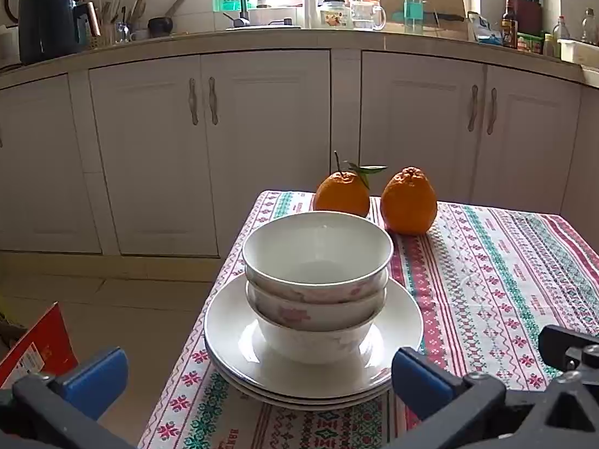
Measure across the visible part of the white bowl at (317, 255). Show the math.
Physical span ~ 10.7 cm
Edges: (243, 257), (390, 257)
Span in the image = 390 - 243 = 147 px
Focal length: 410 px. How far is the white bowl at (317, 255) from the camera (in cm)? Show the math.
Depth = focal length * physical span / span in the image = 410 * 10.7 / 147 = 29.8 cm
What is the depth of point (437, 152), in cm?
111.2
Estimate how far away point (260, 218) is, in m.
0.593
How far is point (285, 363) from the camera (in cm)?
31.4
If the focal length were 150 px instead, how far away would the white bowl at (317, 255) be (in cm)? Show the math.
Depth = focal length * physical span / span in the image = 150 * 10.7 / 147 = 10.9 cm
